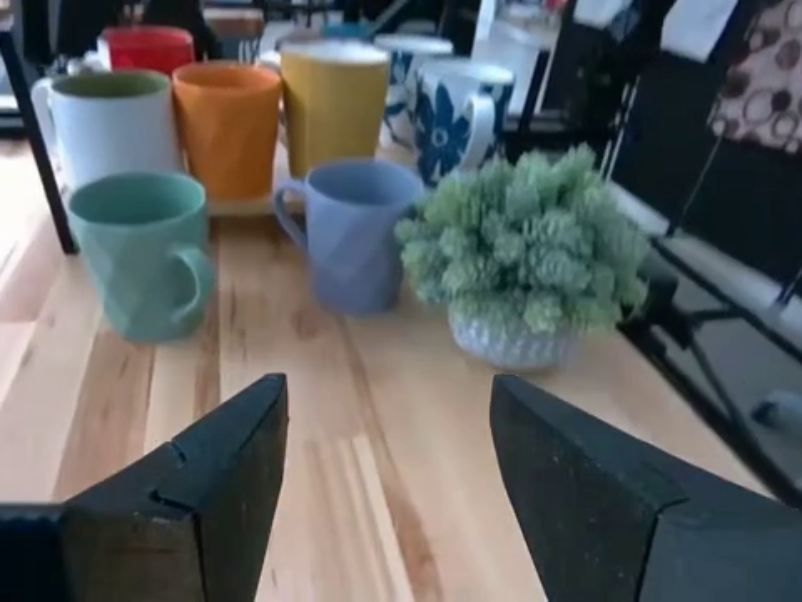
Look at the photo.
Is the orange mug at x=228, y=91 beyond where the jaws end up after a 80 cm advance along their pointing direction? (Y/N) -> N
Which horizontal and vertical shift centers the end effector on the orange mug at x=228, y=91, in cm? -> left by 10.4 cm, then up by 6.9 cm
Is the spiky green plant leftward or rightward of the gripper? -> right
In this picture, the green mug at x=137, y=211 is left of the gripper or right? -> left
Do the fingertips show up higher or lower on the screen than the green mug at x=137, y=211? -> lower
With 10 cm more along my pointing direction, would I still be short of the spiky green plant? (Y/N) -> Y
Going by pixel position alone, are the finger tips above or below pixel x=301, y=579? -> above
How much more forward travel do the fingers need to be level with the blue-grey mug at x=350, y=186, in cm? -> 34.8 cm
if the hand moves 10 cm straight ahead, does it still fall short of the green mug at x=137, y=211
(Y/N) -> Y
